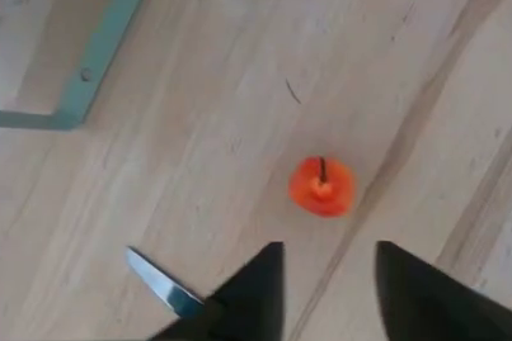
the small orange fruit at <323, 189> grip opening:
1.3 inches
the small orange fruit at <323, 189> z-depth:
7.3 inches
